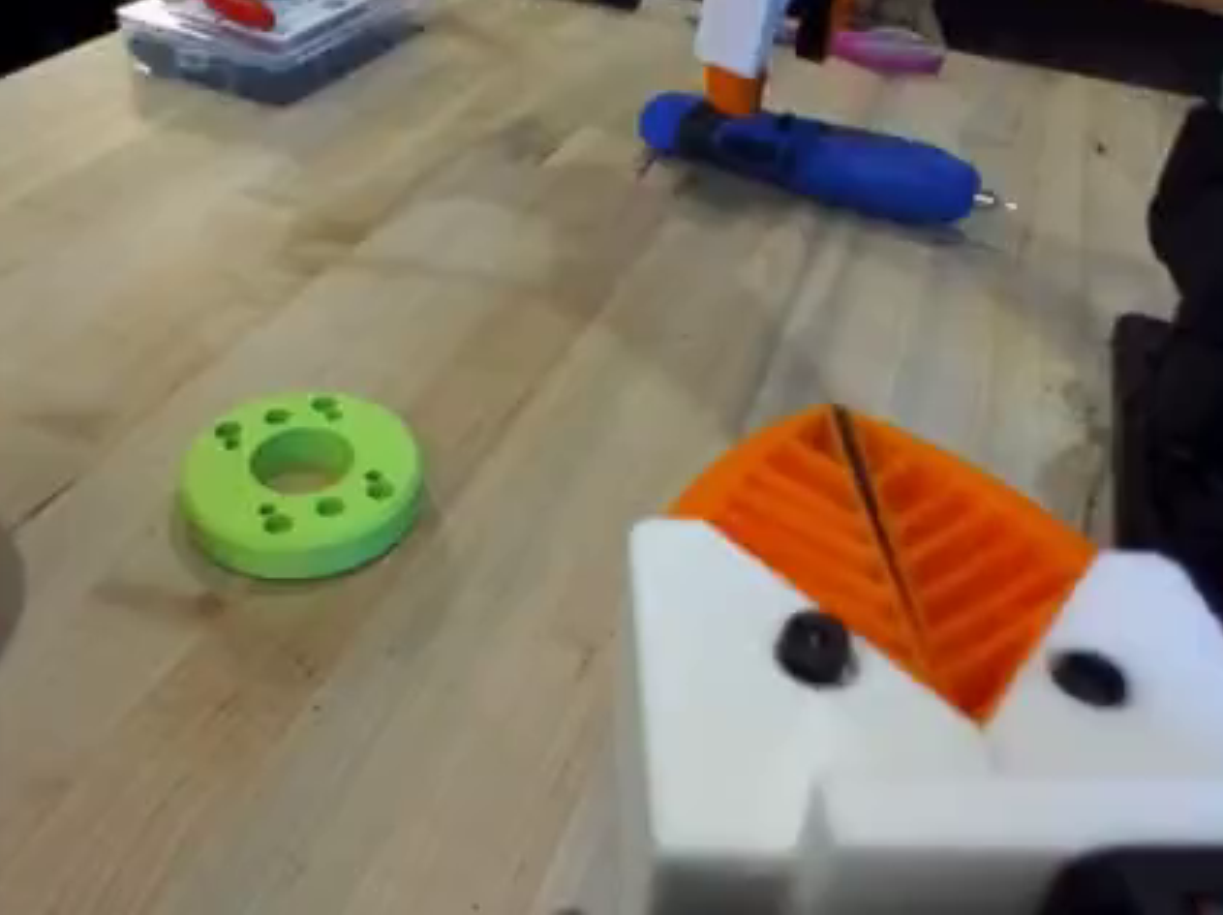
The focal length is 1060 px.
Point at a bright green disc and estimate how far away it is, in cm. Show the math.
Location: (300, 477)
Edge pixels: (181, 485), (419, 485)
Apparent size = 419 - 181 = 238 px
Physical size ≈ 8.5 cm
Depth = focal length * physical size / apparent size = 1060 * 8.5 / 238 = 37.9 cm
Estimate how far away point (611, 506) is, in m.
0.416
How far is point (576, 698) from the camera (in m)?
0.343
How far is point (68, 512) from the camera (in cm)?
39.3
